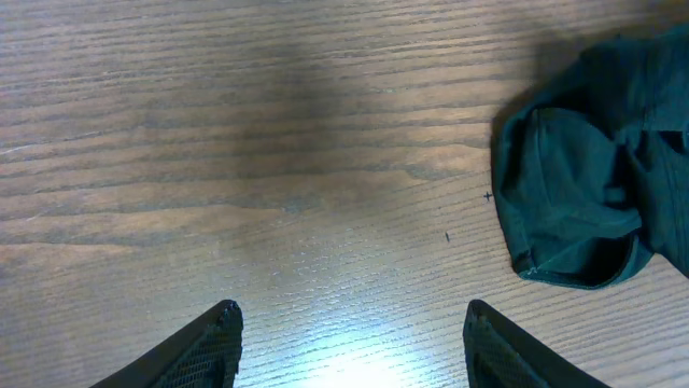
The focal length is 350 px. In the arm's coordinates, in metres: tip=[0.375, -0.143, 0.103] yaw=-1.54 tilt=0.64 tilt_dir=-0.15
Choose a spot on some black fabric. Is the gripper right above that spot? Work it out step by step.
Black fabric: at (592, 150)
Spot straight below the gripper: (319, 283)
Gap right in the picture: about 0.137 m
Gap up in the picture: about 0.072 m
Picture right, in the arm's axes = (cos(yaw), sin(yaw)) = (cos(-1.54), sin(-1.54)) = (0.031, -1.000)
Picture up, in the arm's axes = (-sin(yaw), cos(yaw)) = (1.000, 0.031)
Move = gap right * picture right + gap up * picture up = 0.137 * (0.031, -1.000) + 0.072 * (1.000, 0.031) = (0.076, -0.135) m
Target = tip + move = (0.375, -0.143) + (0.076, -0.135) = (0.451, -0.278) m
Length of the move = sqrt(0.076^2 + (-0.135)^2) = 0.155 m
Lined up (within 0.02 m)? 0.155 >= 0.02, so no
